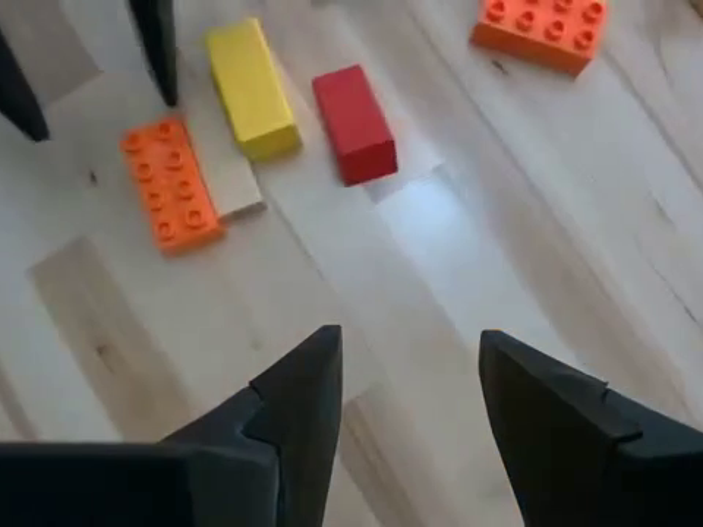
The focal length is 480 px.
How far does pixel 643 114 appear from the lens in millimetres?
256

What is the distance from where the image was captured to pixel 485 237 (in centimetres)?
25.3

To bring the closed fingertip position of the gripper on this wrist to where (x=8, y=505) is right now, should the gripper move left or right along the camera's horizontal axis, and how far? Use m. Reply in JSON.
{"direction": "left", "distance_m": 0.040}

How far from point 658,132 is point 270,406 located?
0.903ft

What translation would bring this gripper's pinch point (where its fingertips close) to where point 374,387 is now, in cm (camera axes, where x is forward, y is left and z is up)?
(13.9, 0.3, -4.5)

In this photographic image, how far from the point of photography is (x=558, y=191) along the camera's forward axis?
25.4cm

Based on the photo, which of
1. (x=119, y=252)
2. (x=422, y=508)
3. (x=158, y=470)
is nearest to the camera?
(x=158, y=470)

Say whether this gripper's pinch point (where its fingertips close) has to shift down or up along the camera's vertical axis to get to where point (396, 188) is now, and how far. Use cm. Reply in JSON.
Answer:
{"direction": "up", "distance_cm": 6.0}

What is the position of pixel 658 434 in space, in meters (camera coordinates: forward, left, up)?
(0.060, -0.040, -0.022)

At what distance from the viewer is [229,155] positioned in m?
0.261

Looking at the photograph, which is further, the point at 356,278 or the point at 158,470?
the point at 356,278

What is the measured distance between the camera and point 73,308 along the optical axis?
0.847ft

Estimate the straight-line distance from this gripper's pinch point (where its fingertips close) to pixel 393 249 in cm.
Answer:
14.9

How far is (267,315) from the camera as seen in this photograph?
254 mm

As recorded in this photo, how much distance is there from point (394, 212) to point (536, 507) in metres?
0.189

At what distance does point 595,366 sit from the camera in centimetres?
24.3

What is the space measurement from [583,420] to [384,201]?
20.1cm

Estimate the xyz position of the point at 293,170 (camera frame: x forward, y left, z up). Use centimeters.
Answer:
(26.1, 3.1, 5.1)

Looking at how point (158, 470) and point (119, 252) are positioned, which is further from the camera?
point (119, 252)

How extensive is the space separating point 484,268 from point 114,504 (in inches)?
9.19

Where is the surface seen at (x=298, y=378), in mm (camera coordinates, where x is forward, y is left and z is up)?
(77, 9, -19)

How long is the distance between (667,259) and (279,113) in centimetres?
21.7

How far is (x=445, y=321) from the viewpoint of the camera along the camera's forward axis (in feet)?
0.818

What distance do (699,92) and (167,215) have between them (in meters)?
0.294

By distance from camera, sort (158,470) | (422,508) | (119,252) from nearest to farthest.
1. (158,470)
2. (422,508)
3. (119,252)

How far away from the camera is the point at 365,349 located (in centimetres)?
25.0
